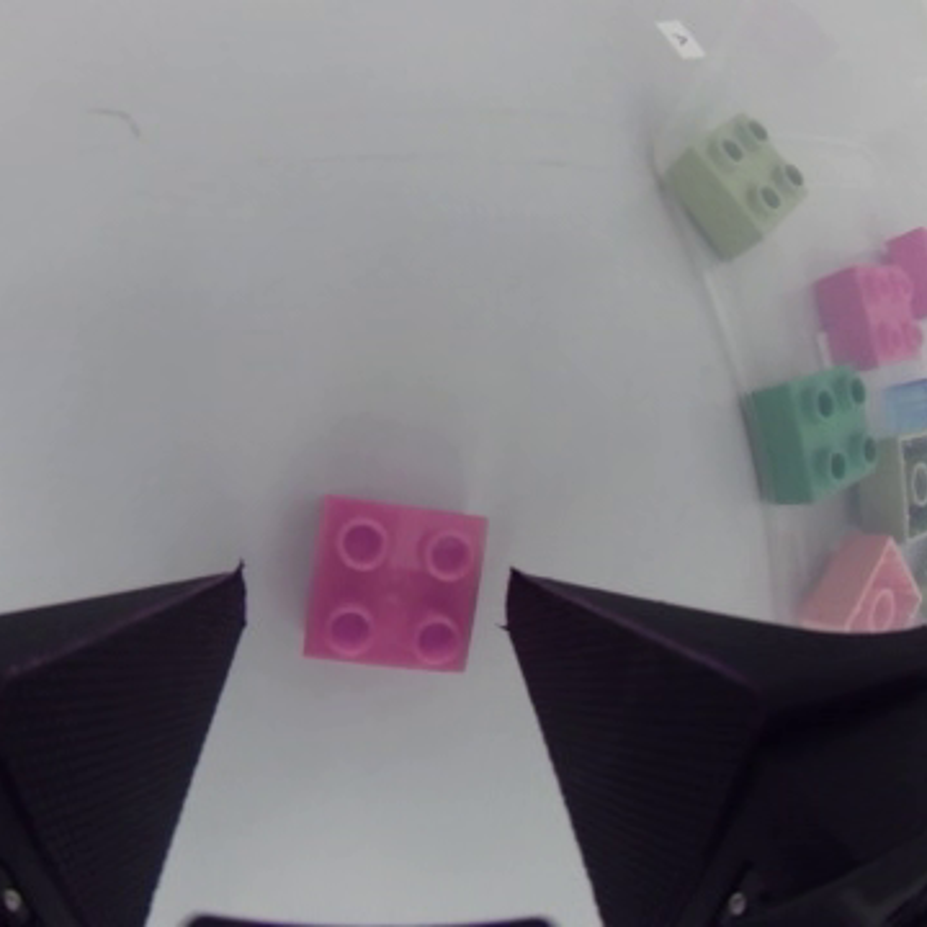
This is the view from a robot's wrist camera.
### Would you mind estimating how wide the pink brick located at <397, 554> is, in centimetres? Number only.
3.1

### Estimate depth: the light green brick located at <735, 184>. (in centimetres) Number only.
12.8

